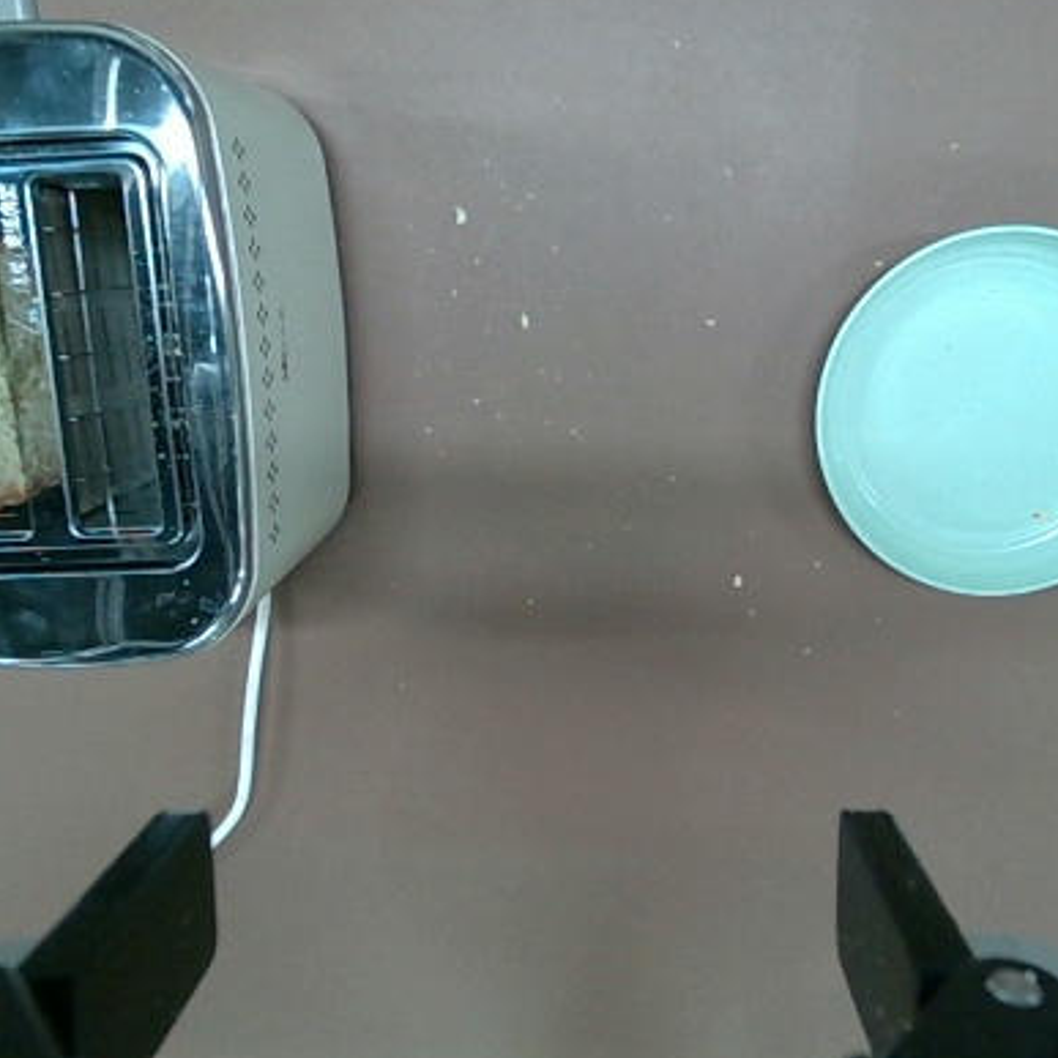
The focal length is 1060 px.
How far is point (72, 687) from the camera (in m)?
0.619
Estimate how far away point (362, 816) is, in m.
0.630
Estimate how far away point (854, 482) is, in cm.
57.7
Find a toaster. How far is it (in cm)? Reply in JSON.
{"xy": [146, 187], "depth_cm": 38.9}
